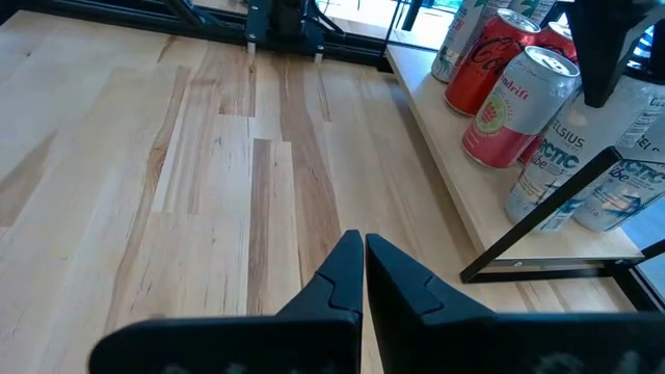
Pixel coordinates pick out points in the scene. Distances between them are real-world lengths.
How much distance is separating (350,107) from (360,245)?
0.421m

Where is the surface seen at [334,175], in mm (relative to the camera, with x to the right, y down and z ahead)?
(-6, -15, 389)

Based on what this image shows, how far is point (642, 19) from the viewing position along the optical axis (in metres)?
0.191

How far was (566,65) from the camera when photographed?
0.322 meters

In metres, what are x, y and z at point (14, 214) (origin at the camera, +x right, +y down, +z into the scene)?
(-0.262, 0.022, 0.269)

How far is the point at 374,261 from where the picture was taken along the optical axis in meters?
0.083

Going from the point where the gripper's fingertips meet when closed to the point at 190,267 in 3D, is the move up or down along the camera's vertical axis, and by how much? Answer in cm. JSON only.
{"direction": "down", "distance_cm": 4.7}

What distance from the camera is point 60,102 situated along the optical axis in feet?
1.187

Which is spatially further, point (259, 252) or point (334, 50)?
point (334, 50)

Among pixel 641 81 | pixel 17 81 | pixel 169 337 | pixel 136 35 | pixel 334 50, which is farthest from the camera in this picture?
pixel 334 50

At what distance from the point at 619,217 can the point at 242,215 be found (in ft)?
1.237

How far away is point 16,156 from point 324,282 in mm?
378

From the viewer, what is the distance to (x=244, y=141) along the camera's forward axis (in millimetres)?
390

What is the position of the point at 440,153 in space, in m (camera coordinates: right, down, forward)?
(0.117, -0.040, 0.390)

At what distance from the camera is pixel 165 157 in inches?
13.63

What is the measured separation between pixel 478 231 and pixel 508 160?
4.19 inches

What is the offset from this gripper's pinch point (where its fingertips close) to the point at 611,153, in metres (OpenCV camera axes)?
(0.153, -0.039, 0.092)

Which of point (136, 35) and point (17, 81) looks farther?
point (136, 35)

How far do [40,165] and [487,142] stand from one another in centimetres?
44.0

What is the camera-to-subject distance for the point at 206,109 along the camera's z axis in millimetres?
411

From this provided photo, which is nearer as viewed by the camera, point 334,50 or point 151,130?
point 151,130

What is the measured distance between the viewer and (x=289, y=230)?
1.062 ft

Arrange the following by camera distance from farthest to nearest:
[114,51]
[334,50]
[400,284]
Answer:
[334,50], [114,51], [400,284]

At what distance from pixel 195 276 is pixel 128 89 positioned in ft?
0.876

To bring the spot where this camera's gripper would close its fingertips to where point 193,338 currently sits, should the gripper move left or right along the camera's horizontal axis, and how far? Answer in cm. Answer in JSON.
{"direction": "left", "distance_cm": 2.5}

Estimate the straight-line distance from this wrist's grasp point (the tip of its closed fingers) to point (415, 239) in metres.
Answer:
0.258

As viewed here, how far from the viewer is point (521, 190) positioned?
0.336 m
